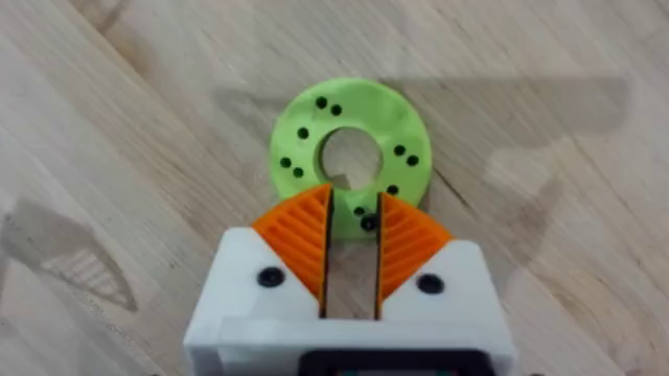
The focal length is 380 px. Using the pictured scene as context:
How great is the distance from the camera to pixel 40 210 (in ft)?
0.830

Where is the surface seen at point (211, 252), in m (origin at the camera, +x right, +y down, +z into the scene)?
(-0.081, 0.045, 0.244)

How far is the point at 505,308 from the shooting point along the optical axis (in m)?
0.230

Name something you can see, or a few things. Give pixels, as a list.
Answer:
- green ring disc (350, 136)

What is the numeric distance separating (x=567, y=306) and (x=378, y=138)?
0.150m

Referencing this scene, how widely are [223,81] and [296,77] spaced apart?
4.4 cm

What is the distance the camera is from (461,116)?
0.707 ft

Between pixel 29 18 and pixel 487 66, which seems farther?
pixel 29 18

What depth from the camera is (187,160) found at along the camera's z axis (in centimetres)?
23.6

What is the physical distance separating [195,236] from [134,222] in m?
0.042

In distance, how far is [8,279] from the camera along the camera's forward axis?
26.5 centimetres

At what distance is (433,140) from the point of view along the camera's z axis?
219 millimetres

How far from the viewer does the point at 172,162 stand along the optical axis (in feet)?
0.779

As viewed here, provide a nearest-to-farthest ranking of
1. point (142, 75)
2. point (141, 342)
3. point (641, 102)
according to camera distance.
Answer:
point (641, 102) → point (142, 75) → point (141, 342)

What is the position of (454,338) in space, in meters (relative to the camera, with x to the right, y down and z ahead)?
(0.030, 0.041, 0.099)

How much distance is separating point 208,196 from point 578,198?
0.218m

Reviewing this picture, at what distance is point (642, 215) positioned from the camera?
21.3 cm

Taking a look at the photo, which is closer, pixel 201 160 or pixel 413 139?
pixel 413 139
